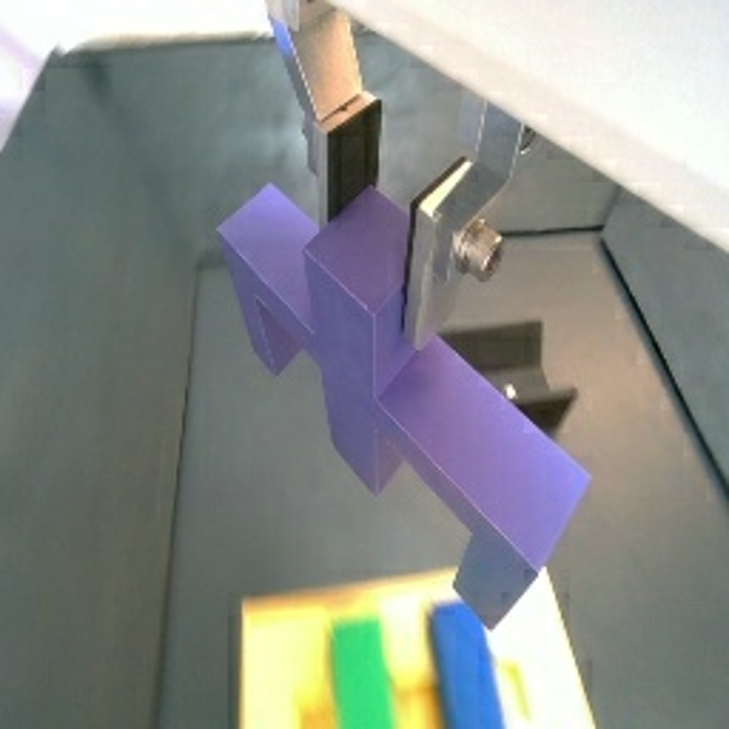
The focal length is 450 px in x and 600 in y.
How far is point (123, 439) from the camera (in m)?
0.392
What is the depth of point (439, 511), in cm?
42.1
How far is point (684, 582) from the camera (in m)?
0.394
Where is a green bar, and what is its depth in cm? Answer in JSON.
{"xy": [363, 693], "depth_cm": 27.8}
